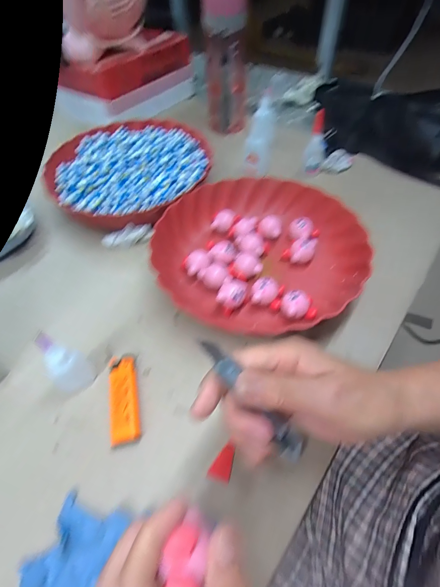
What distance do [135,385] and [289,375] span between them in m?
0.167

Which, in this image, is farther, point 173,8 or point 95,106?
point 173,8

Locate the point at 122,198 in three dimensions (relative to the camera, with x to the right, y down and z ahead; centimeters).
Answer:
(-13.0, -12.7, 41.8)

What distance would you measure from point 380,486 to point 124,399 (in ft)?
0.852

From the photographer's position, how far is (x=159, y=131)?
1.673 ft

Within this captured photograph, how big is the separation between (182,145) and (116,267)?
0.772 feet

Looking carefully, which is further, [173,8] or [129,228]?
[173,8]

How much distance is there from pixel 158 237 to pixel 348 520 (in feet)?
1.137

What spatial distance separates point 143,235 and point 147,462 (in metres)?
0.279

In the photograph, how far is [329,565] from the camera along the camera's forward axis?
28.9 centimetres

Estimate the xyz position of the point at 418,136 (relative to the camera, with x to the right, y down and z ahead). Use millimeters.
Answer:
(312, -247, 490)

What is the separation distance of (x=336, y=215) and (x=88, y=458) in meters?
0.375

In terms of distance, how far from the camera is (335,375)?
7.53 inches

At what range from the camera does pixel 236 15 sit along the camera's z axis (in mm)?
500

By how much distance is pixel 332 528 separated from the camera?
12.13 inches

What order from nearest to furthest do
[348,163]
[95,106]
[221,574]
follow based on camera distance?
[221,574]
[348,163]
[95,106]

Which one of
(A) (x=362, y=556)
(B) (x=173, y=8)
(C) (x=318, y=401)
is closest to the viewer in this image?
(C) (x=318, y=401)

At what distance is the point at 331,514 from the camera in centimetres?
31.6

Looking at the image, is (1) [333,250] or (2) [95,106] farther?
(2) [95,106]

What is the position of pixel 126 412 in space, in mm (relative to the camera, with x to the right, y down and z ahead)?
(-84, 106, 280)

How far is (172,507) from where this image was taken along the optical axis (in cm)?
17.0

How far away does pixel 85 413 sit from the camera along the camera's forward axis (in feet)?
0.953

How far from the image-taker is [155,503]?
0.810ft
